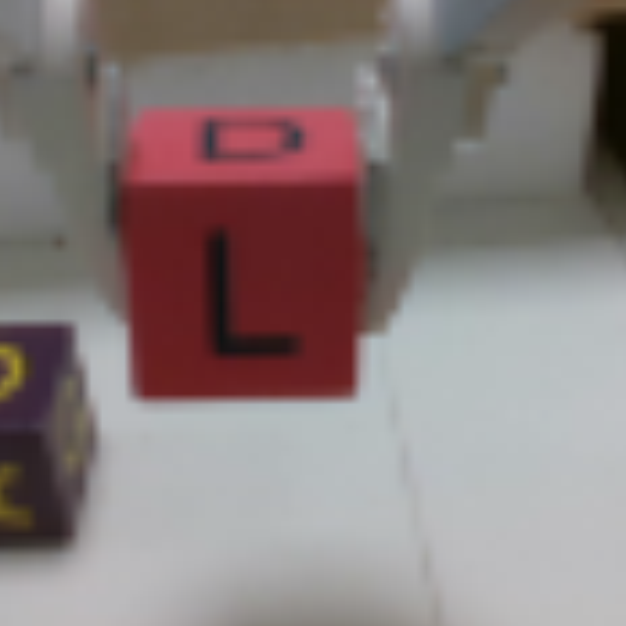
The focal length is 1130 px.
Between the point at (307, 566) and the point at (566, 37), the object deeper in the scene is the point at (566, 37).
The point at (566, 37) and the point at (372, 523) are 149 millimetres apart.
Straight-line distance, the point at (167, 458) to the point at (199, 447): 8 millimetres.
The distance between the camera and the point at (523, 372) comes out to 281 millimetres.
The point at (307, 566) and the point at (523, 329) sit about 92 millimetres from each other.
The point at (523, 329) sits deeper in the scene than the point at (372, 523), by 48 millimetres.
